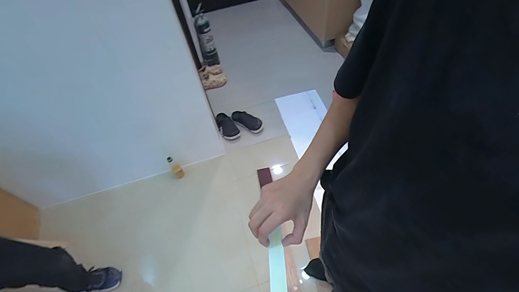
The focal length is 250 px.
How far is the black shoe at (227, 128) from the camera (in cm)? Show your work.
Opposite edges: (219, 113), (234, 139)
Actual size parallel to the image plane: about 21.7 cm
Size in pixels = sqrt((234 - 219)^2 + (139 - 113)^2) = 30 px
Distance = focal length * actual size / size in pixels = 250 * 21.7 / 30 = 180.8 cm
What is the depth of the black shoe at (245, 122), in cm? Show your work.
Opposite edges: (232, 112), (262, 129)
Actual size parallel to the image plane: about 24.3 cm
Size in pixels = sqrt((262 - 232)^2 + (129 - 112)^2) = 34 px
Distance = focal length * actual size / size in pixels = 250 * 24.3 / 34 = 178.7 cm
